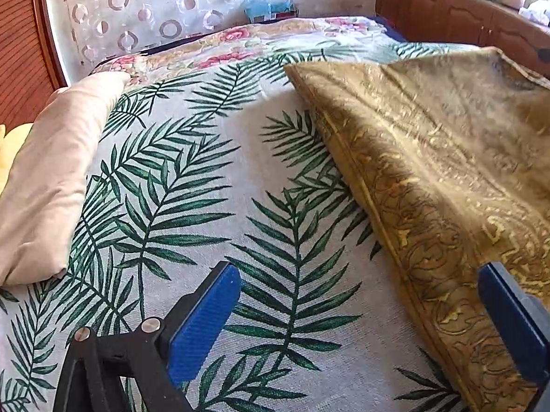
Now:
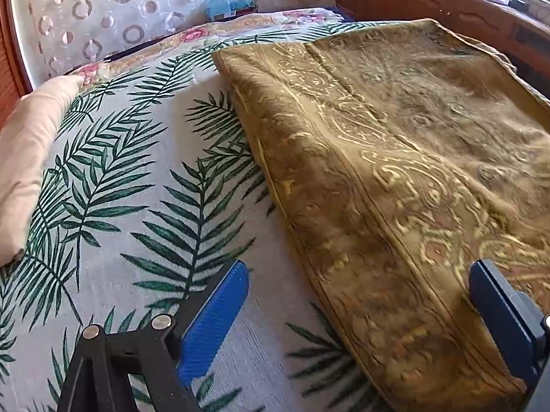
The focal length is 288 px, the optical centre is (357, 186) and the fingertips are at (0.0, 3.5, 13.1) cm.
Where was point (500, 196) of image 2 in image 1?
out of view
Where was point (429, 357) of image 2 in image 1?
[528, 393]
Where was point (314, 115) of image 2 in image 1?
[413, 154]
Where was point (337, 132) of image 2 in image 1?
[437, 175]
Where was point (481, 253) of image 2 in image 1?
out of view
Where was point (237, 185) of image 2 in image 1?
[334, 223]
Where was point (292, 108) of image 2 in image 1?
[395, 148]
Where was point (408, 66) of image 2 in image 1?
[481, 98]
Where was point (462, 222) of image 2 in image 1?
out of view
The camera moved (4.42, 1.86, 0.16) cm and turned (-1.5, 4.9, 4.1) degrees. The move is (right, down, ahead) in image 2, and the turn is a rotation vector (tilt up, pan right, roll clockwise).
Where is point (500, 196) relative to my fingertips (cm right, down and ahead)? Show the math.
In image 1: out of view, so can't triangulate
Depth by eye: about 14.4 cm
Right of the camera: about 7.8 cm
Down from the camera: about 0.5 cm
From the fingertips = (right, down, depth) - fingertips = (7.8, 0.5, 14.4) - (0.0, 3.5, 13.1) = (7.8, -3.0, 1.3) cm
Would the fingertips close on that exact spot? no
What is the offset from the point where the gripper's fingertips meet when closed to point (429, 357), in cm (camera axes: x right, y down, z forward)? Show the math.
In image 1: (528, 393)
Lens distortion: too large to triangulate
Depth by eye: about 9.0 cm
Right of the camera: about 2.7 cm
Down from the camera: about 6.3 cm
From the fingertips = (right, down, depth) - fingertips = (2.7, 6.3, 9.0) - (0.0, 3.5, 13.1) = (2.7, 2.8, -4.1) cm
Would the fingertips close on that exact spot? maybe
